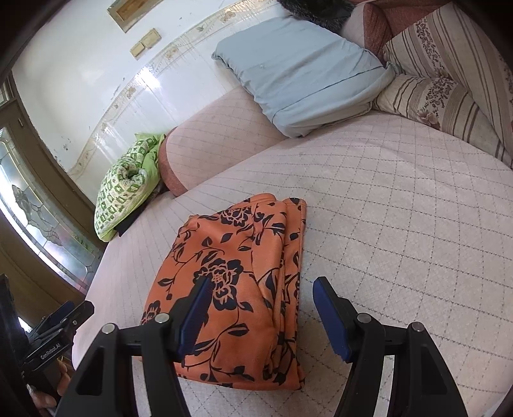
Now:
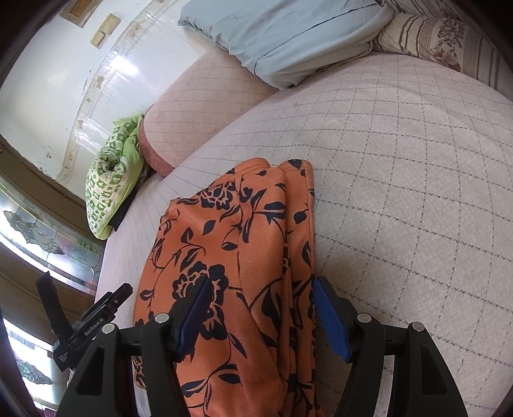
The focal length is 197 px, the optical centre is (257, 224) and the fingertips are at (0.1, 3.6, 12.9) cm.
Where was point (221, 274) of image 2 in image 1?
[237, 264]
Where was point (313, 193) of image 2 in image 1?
[305, 222]
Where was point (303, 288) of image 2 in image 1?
[292, 279]
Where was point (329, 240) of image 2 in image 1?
[312, 254]
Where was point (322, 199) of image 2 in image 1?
[310, 227]
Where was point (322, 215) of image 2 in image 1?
[309, 238]
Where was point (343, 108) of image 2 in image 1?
[336, 161]
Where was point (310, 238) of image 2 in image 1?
[299, 249]
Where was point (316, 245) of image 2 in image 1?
[303, 256]
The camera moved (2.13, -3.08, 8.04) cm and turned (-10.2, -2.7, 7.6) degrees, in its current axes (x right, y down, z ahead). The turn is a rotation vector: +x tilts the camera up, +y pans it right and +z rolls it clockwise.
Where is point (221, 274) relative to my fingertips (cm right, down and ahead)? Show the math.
Same point in image 1: (237, 264)
Lens distortion: small
Corrected for the turn = (237, 264) rotated by (10.2, 2.7, -7.6) degrees = (250, 230)
Shift in y = 230 − 274 = -44 px
Pixels from centre = 230 − 224 = 6 px
Depth = (focal length × move down − pixels from centre × move ahead) ÷ shift = (197 × (-3.08) − 6 × 8.04) ÷ (-44) = (-606.76 − 48.24) ÷ (-44) = -655 ÷ (-44) = 14.9 cm
Right of the camera = (x − centre x) × depth ÷ focal length = (221 − 257) × 14.9 ÷ 197 = -2.7 cm
Down from the camera = (y − centre y) × depth ÷ focal length = (274 − 224) × 14.9 ÷ 197 = 3.8 cm
From the fingertips = (right, down, depth) − fingertips = (-2.7, 3.8, 14.9) − (0.1, 3.6, 12.9) = (-2.8, 0.2, 2.0) cm
Between the fingers? no
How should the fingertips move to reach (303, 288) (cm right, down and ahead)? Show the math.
Same point in image 1: (292, 279)
Lens distortion: small
Corrected for the turn = (292, 279) rotated by (10.2, 2.7, -7.6) degrees = (305, 238)
Shift in y = 238 − 288 = -50 px
Pixels from centre = 238 − 224 = 14 px
Depth = (focal length × move down − pixels from centre × move ahead) ÷ shift = (197 × (-3.08) − 14 × 8.04) ÷ (-50) = (-606.76 − 112.56) ÷ (-50) = -719.32 ÷ (-50) = 14.4 cm
Right of the camera ≈ 3.6 cm
Down from the camera ≈ 5.0 cm
From the fingertips = (right, down, depth) − fingertips = (3.6, 5.0, 14.4) − (0.1, 3.6, 12.9) = (3.5, 1.4, 1.5) cm
Between the fingers? maybe
